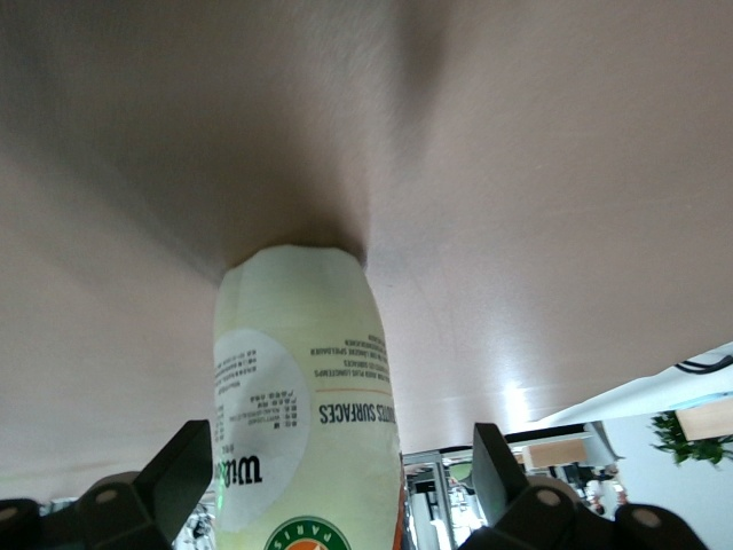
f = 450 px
(1) Which is further into the scene, the spot at (x=0, y=413) or the table at (x=550, y=173)?
Solution: the spot at (x=0, y=413)
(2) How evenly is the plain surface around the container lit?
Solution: It is lit unevenly, with dark shadows near the top left and a bright glare spot toward the right.
(3) What's the distance from my viewpoint to the can at (x=306, y=402)? Report lengths in centimeters.
Solution: 15.2 centimetres
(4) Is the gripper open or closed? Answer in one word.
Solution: Open
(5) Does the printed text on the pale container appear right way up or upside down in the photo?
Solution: The printed text appears upside down.
